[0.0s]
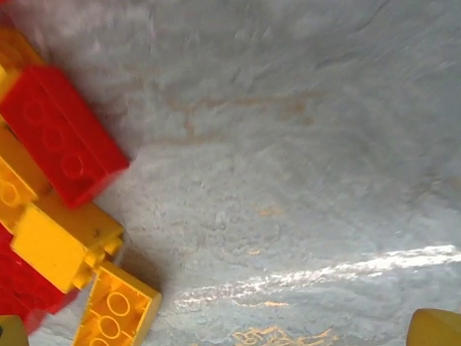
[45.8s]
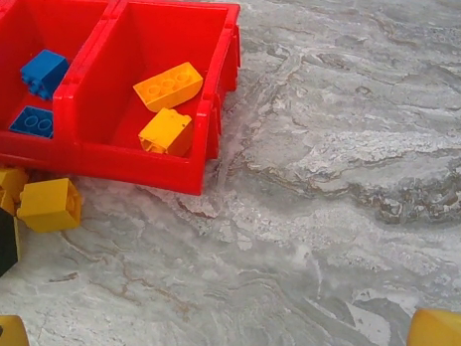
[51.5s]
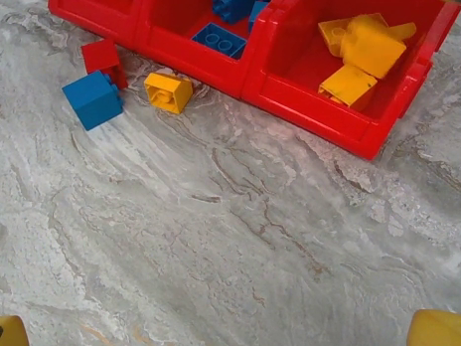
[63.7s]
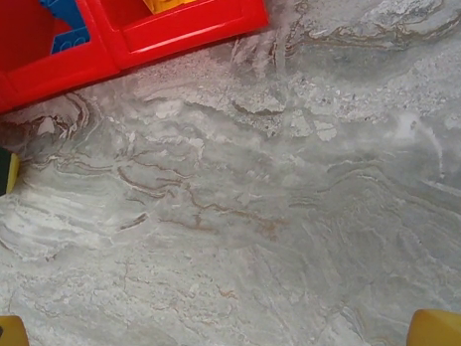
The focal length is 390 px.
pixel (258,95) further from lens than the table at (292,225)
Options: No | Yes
Yes
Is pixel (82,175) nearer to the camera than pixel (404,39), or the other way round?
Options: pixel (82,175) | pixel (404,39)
pixel (404,39)
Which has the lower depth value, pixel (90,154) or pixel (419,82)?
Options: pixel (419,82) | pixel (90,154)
pixel (419,82)
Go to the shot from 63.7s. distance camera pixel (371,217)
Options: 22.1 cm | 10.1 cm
22.1 cm
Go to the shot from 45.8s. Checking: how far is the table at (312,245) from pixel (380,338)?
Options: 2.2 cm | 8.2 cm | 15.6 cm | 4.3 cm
8.2 cm
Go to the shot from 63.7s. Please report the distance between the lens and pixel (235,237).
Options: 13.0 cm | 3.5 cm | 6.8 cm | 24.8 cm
24.8 cm
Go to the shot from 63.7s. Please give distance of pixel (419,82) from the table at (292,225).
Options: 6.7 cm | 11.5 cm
11.5 cm
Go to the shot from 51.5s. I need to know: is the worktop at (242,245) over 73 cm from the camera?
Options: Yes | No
No
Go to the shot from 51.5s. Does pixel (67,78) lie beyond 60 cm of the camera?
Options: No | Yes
No
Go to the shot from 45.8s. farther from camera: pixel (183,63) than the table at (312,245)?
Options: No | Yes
Yes
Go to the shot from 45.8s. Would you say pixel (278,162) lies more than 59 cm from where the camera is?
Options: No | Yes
No
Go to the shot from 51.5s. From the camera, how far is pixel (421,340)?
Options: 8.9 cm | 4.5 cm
8.9 cm
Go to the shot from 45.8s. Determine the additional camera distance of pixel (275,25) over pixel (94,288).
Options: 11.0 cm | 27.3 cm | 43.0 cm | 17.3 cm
17.3 cm
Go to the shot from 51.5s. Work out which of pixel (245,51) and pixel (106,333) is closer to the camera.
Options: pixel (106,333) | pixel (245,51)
pixel (106,333)
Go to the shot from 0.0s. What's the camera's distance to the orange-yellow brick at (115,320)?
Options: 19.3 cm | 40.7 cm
19.3 cm
